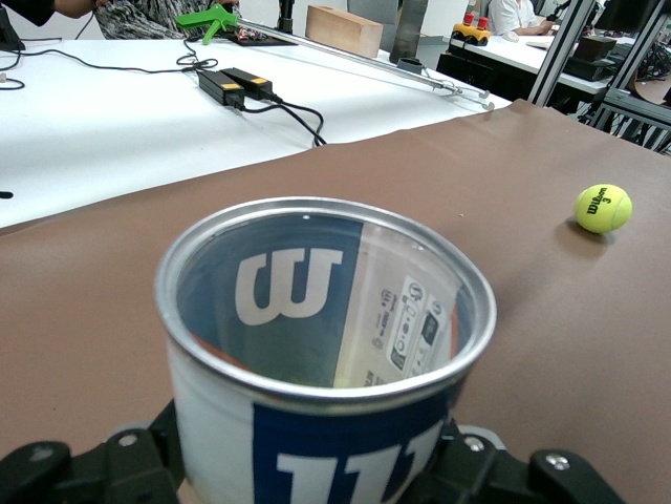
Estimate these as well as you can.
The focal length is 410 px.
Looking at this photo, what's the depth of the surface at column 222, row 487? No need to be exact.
10cm
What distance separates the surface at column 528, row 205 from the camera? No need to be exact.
60cm
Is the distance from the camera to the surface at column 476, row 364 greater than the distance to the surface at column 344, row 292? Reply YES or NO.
YES
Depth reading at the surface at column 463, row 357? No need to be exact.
10cm
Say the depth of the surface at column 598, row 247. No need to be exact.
53cm
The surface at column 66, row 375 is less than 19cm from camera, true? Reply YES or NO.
NO
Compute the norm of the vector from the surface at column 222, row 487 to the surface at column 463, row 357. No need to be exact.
7cm
